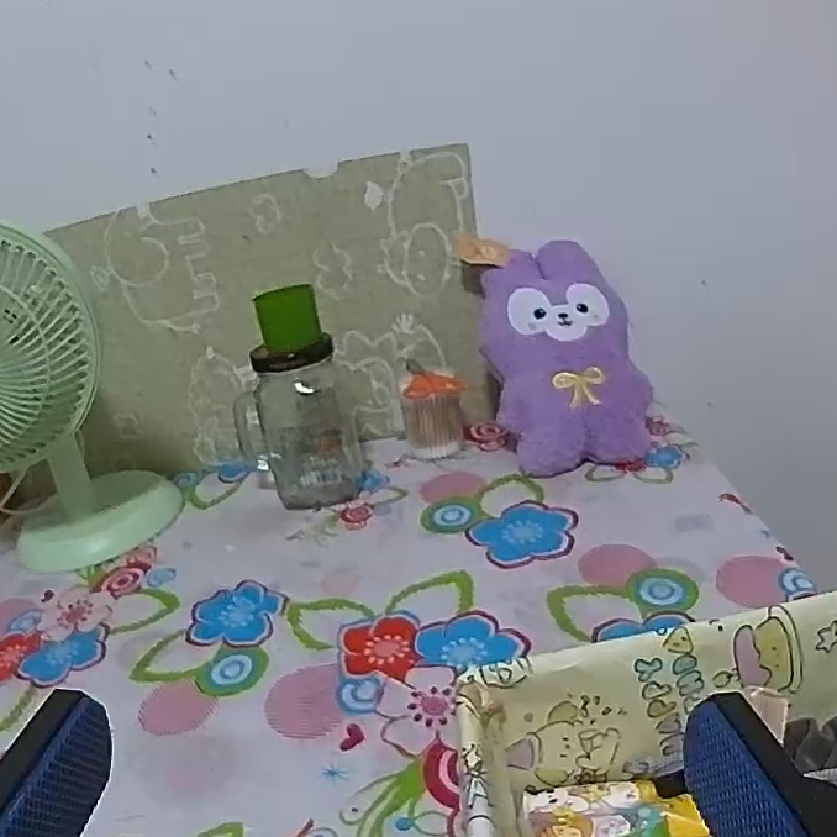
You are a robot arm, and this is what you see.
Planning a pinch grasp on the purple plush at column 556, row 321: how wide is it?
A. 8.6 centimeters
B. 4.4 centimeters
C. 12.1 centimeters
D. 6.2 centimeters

C

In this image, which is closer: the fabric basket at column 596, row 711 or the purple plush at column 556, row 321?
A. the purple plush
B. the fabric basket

B

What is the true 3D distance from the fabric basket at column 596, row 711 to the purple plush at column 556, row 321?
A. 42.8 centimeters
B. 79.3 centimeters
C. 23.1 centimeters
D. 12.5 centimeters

A

